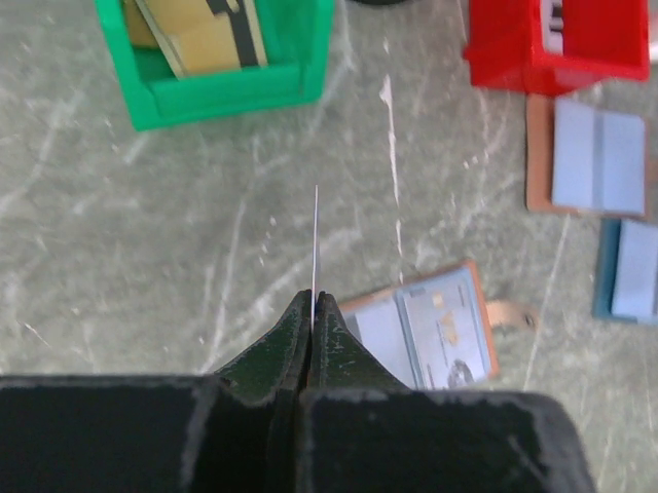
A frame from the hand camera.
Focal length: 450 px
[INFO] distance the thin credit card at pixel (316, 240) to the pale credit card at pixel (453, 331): 5.3 inches
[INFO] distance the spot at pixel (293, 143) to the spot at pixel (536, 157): 8.7 inches
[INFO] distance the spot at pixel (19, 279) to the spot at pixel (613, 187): 19.3 inches
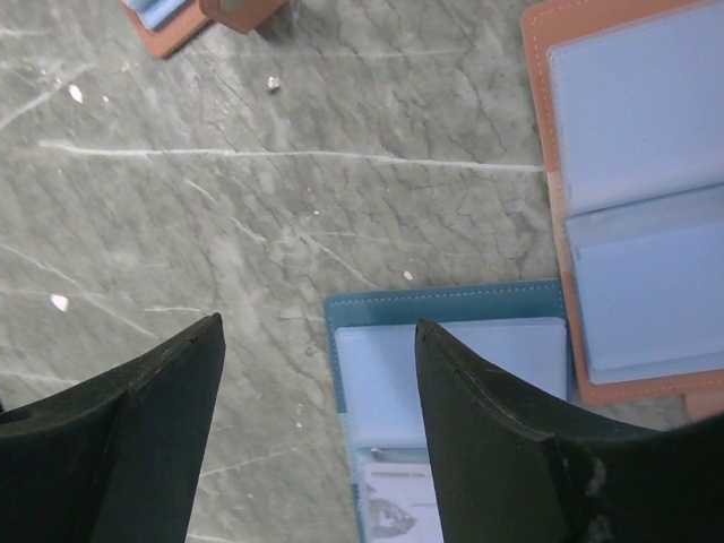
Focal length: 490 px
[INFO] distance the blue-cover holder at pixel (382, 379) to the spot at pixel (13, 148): 8.3 inches
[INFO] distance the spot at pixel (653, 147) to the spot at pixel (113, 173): 8.8 inches
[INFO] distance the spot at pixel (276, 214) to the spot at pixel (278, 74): 2.3 inches
